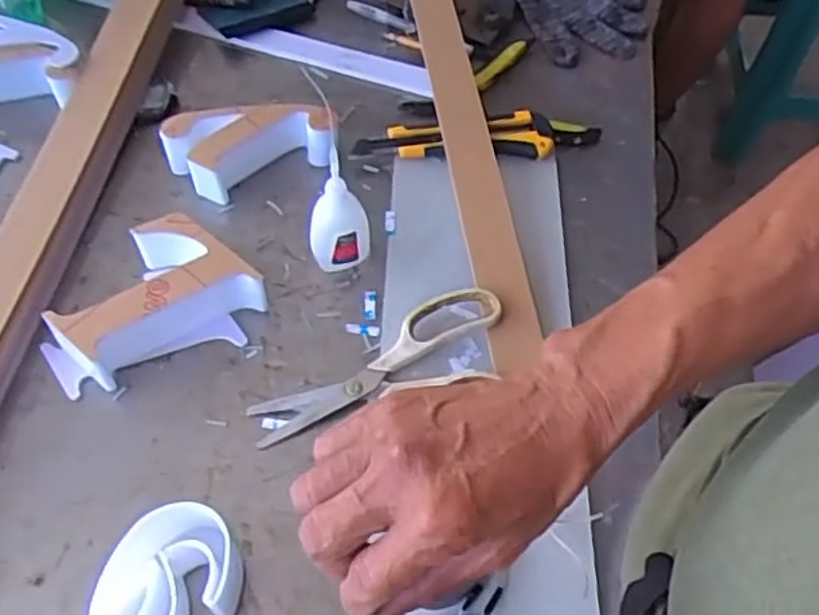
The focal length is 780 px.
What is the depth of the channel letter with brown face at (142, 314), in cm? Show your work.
Edges: (40, 349), (259, 272)
Physical size ≈ 16.5 cm
Size in the image = √((259 − 40)² + (349 − 272)²) = 232 px
Depth = focal length × physical size ÷ size in the image = 780 × 16.5 ÷ 232 = 55.5 cm
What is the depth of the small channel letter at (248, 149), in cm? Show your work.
Edges: (167, 161), (329, 145)
Physical size ≈ 13.4 cm
Size in the image = √((329 − 167)² + (161 − 145)²) = 163 px
Depth = focal length × physical size ÷ size in the image = 780 × 13.4 ÷ 163 = 64.1 cm
